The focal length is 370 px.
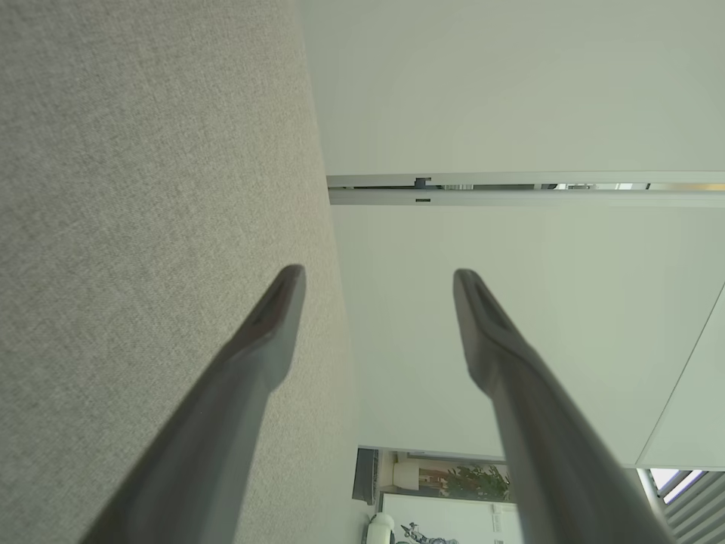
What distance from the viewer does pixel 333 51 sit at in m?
0.708

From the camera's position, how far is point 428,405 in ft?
4.304

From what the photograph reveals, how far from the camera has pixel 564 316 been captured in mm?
994

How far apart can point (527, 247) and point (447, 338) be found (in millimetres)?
376

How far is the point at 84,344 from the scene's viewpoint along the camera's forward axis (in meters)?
0.147

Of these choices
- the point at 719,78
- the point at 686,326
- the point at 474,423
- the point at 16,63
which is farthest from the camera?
the point at 474,423

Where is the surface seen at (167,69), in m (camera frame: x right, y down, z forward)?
(-0.094, -0.098, 0.174)

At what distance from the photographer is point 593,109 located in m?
0.697

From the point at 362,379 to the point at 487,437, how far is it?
0.520 meters

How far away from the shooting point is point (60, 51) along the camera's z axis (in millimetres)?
125

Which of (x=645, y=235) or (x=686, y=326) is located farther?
(x=686, y=326)

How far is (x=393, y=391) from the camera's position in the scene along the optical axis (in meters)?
1.296

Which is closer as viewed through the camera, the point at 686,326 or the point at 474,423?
the point at 686,326

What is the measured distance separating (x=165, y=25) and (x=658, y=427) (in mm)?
1561

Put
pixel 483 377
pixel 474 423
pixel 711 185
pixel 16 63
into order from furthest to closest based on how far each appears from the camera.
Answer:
pixel 474 423 > pixel 711 185 > pixel 16 63 > pixel 483 377

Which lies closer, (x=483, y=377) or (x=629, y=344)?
(x=483, y=377)

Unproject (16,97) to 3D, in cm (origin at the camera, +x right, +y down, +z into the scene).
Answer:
(-11.2, -5.6, 11.4)

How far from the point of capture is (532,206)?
2.750 feet

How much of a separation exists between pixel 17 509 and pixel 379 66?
78.1 cm

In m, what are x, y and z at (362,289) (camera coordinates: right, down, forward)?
(0.000, 0.048, 1.065)

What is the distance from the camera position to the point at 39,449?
13.5 centimetres

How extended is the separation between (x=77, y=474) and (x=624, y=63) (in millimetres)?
901

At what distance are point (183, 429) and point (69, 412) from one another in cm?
12.2
